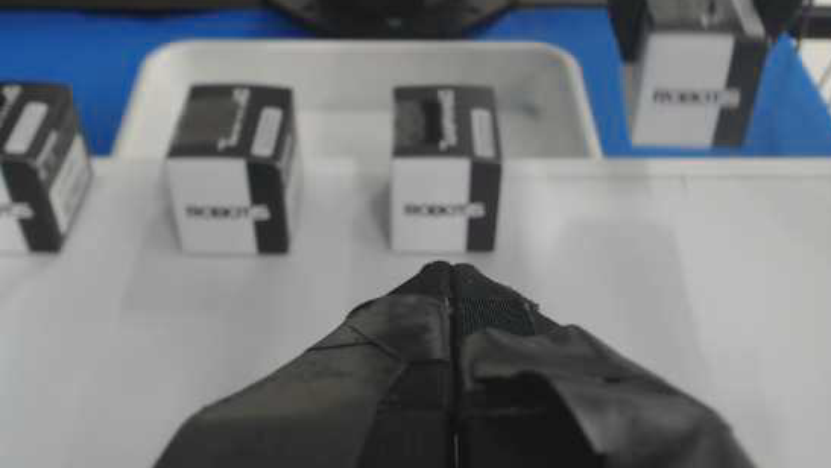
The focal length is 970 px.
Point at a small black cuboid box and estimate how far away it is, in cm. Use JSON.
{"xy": [447, 155], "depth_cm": 41.9}
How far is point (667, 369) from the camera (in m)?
0.407
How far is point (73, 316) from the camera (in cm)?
41.3
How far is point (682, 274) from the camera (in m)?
0.450
